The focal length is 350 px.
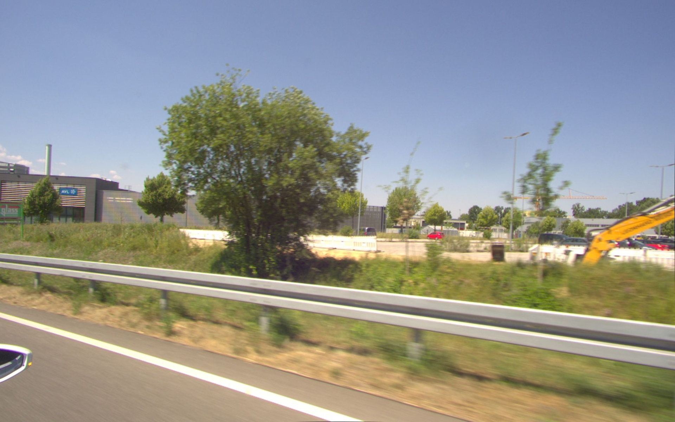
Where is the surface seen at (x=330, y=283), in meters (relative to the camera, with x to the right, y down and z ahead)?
(-0.29, 2.37, 12.87)

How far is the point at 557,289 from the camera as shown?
9.23 m

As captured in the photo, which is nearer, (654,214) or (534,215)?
(534,215)

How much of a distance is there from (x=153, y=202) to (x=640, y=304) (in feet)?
227

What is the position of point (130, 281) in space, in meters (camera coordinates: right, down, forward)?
(-3.34, 0.98, 5.55)

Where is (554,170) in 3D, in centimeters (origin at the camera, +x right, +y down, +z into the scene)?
(681, -142, 1087)

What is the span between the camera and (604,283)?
9.93 m

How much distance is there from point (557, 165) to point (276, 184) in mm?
9205

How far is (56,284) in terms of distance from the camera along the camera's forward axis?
295 inches

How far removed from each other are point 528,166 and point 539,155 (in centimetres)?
43

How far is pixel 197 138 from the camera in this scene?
1244 cm

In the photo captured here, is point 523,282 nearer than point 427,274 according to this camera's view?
Yes

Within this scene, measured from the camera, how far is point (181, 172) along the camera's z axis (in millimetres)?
14326

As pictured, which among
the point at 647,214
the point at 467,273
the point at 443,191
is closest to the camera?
the point at 467,273

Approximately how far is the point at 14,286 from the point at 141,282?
4.47m

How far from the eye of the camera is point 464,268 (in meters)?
12.1

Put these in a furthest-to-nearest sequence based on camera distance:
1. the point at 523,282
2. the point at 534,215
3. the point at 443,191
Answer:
the point at 443,191, the point at 534,215, the point at 523,282

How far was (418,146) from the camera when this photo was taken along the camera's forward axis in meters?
12.4

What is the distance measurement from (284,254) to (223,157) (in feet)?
15.3

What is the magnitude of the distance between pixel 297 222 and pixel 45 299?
9.28 metres

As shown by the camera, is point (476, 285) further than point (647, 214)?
No

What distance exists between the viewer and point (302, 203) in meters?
14.2

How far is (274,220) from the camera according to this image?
1357 cm
